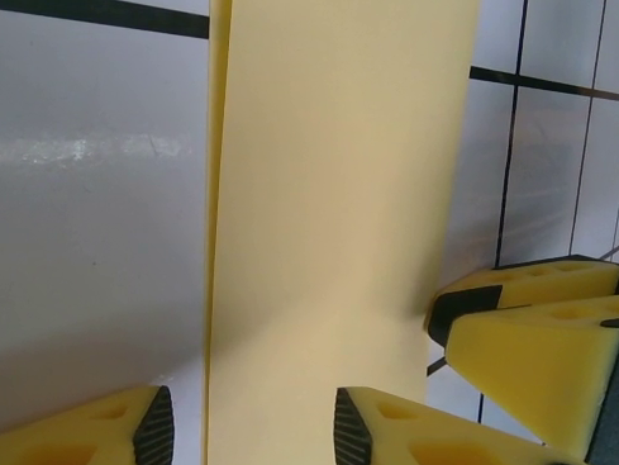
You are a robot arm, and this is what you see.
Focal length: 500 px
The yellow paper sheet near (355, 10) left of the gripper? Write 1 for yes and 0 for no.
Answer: 0
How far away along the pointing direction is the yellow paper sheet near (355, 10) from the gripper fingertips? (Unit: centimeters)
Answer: 5.7 centimeters.
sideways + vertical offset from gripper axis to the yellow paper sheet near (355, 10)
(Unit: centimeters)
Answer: Right 2.3 centimeters; up 6.6 centimeters.
